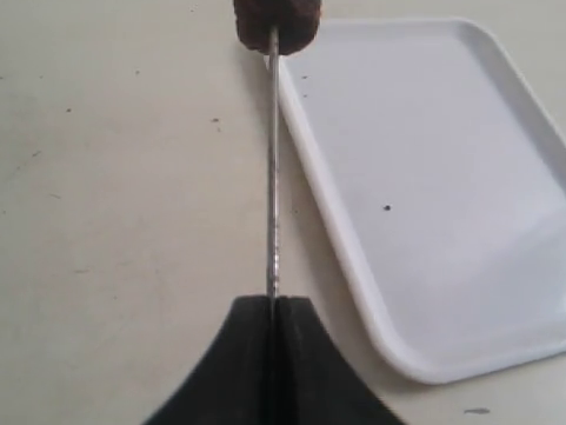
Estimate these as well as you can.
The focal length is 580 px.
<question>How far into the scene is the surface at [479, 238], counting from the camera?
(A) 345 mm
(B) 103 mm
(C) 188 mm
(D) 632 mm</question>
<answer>(A)</answer>
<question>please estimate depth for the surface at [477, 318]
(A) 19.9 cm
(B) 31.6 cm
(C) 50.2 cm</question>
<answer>(B)</answer>
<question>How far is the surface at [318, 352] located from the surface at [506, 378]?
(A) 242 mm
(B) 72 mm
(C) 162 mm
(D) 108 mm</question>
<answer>(A)</answer>
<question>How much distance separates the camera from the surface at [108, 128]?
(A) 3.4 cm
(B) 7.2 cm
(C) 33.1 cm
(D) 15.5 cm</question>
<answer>(C)</answer>
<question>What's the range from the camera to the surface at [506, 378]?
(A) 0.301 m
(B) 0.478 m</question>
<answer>(A)</answer>
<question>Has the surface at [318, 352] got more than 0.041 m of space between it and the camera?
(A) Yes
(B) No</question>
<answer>(A)</answer>
